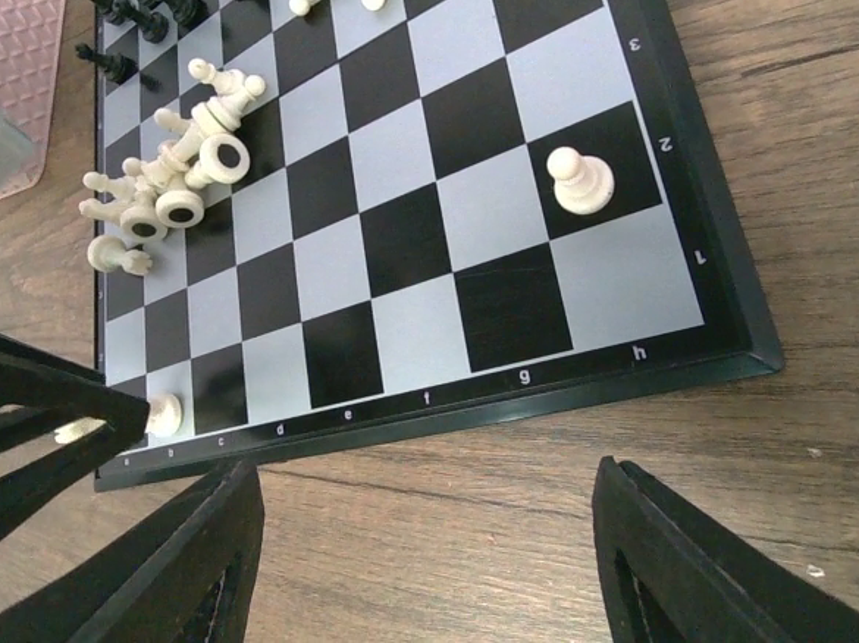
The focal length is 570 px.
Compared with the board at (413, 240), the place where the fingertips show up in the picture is lower.
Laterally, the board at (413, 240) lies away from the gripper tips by 0.4 centimetres to the left.
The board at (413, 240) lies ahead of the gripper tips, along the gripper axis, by 10.6 centimetres.
